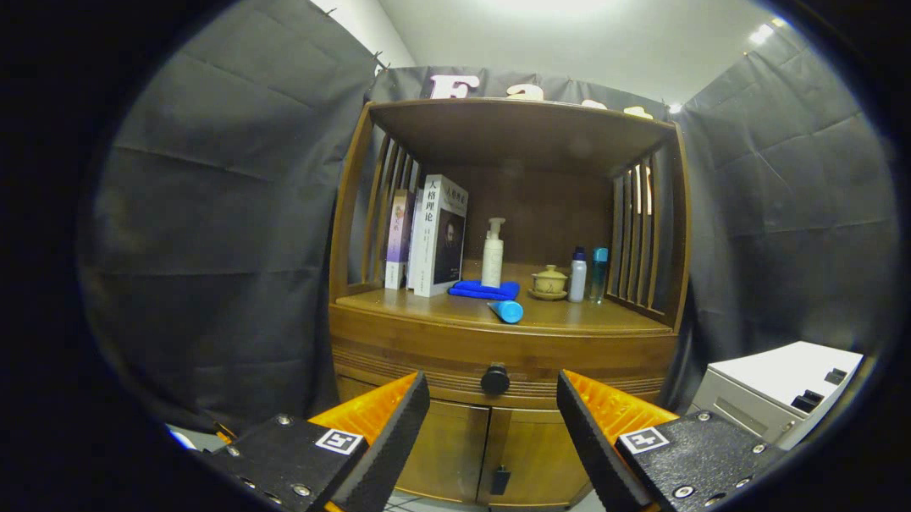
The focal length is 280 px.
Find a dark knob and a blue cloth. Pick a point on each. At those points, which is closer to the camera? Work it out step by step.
Dark knob: pixel (494, 381), depth ≈ 31.2 cm
Blue cloth: pixel (467, 288), depth ≈ 58.4 cm
Compare the depths: 31.2 < 58.4
Closer: dark knob
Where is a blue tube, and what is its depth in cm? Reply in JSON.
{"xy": [508, 309], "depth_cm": 37.0}
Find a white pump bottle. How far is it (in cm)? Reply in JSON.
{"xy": [494, 245], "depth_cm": 63.0}
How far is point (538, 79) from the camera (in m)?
1.343
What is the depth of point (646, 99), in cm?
128.8
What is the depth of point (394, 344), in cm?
36.1
